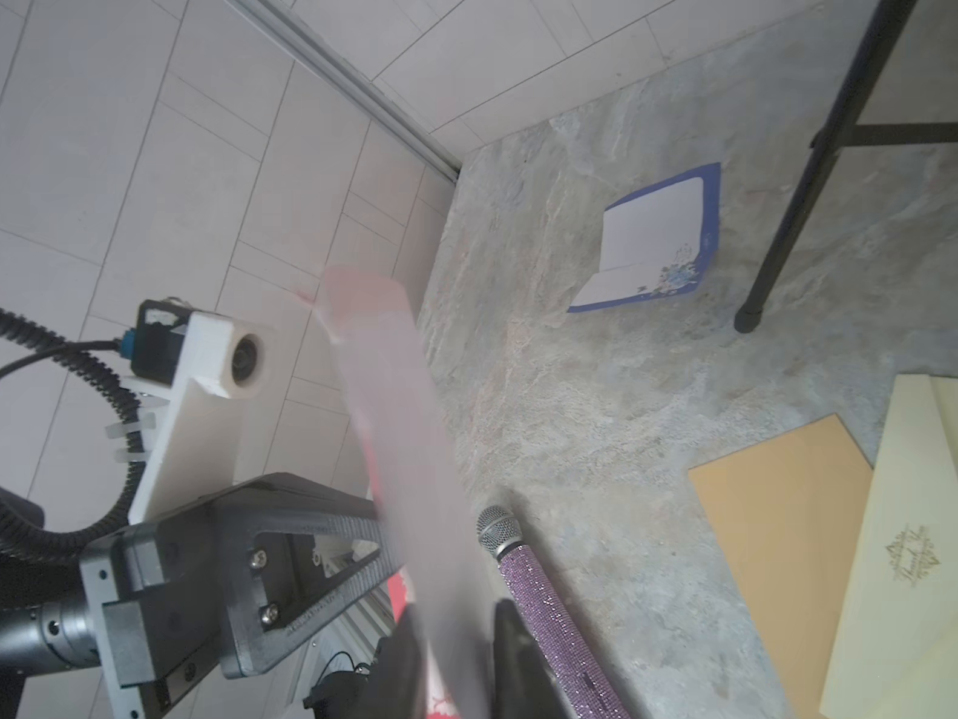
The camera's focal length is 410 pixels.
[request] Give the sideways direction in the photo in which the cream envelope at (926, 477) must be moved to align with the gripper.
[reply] Left.
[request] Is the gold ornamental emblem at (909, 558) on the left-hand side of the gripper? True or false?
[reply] False.
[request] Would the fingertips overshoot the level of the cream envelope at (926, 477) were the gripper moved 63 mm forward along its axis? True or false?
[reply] False.
